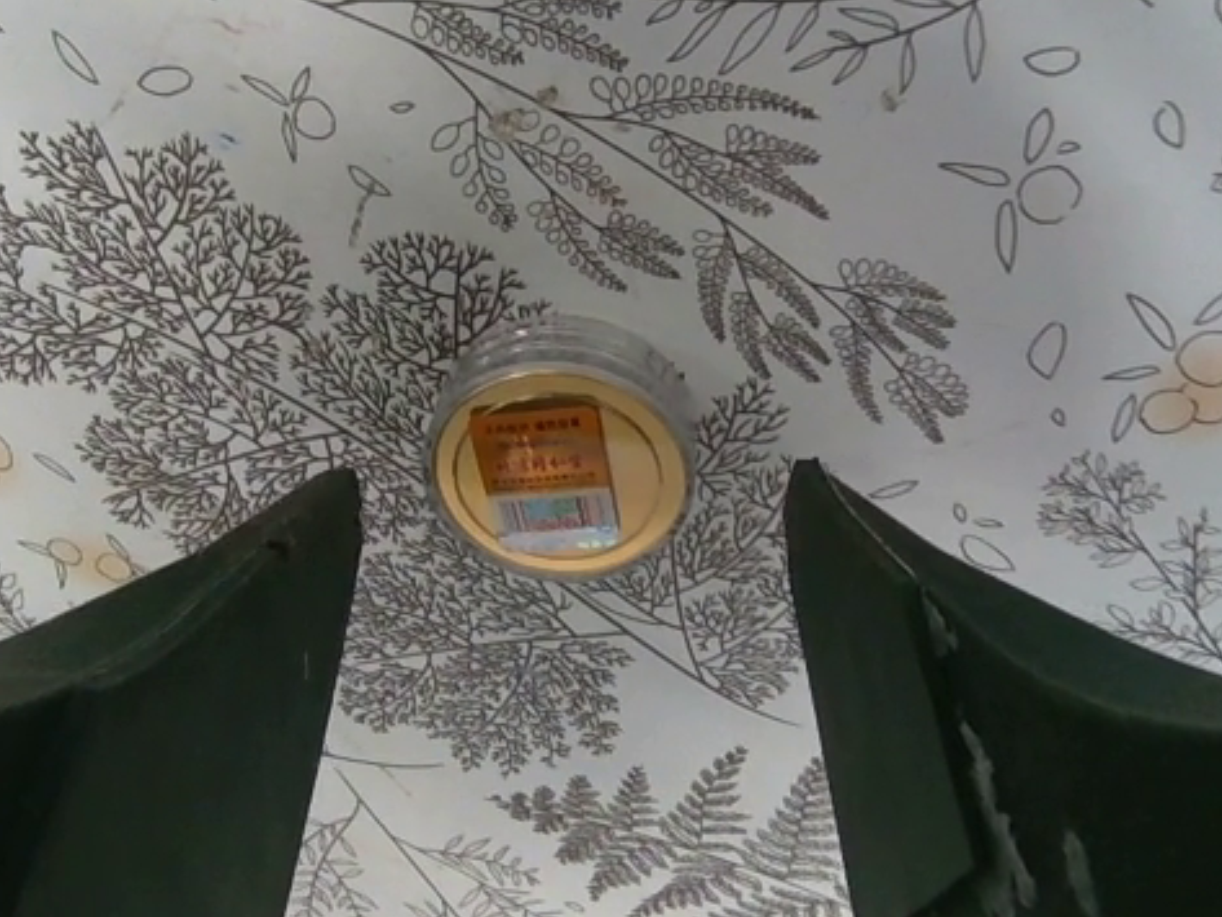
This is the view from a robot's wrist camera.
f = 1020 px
Jaw opening for the gold lid @ (629,510)?
Options: 3.7 cm | 5.5 cm | 2.5 cm
3.7 cm
